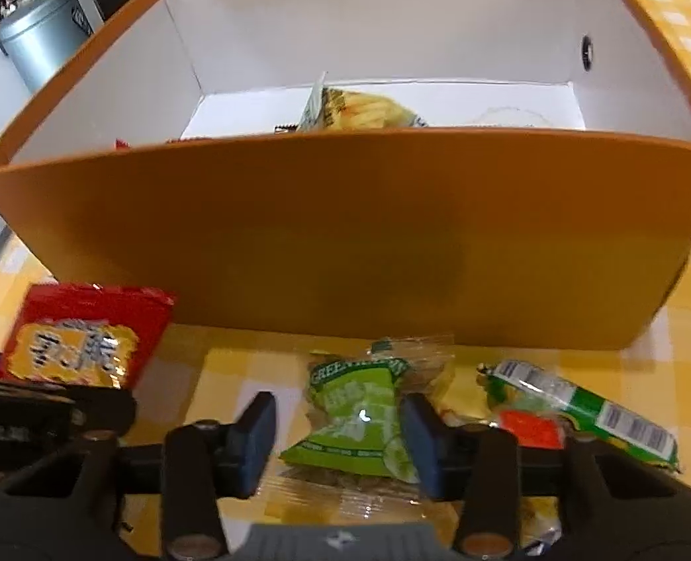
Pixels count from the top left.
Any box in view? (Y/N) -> Y.
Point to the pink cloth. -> No pink cloth in view, so I can't say.
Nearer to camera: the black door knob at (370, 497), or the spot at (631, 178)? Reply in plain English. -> I don't see the black door knob anywhere in the frame.
